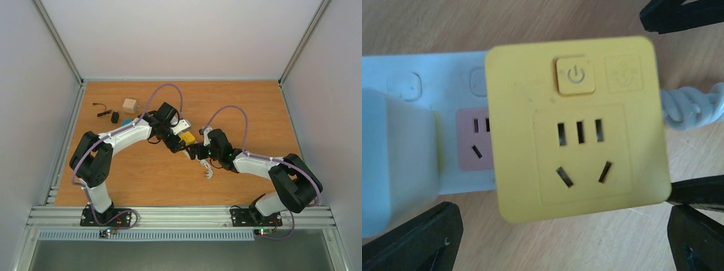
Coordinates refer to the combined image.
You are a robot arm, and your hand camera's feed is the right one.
Prompt: Is it a move to the right to line the TCP up with the long white power strip at x=432, y=73? Answer in JSON.
Response: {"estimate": false}

Prompt: Is it a move to the right to line the TCP up with the white adapter at x=394, y=159? Answer in JSON.
Response: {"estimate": false}

Prompt: Say the move that gets the fingers lined up with the yellow cube plug at x=578, y=127. Use centimetres. Answer in JSON. Positive means left and down.
Response: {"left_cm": -0.4, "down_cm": -3.6}

Prompt: From the camera's perspective on the wrist, up or down to point at the long white power strip at x=432, y=73? Answer in JSON.
Response: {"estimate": "up"}

Prompt: How far forward, along the gripper's axis, is the long white power strip at x=432, y=73 from the tips of the jaws (centimetres)? Answer in JSON.
Response: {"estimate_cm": 6.1}

Prompt: Report the depth value at the yellow cube plug at x=578, y=127. Use centimetres. Answer in JSON.
Response: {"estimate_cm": 8.4}

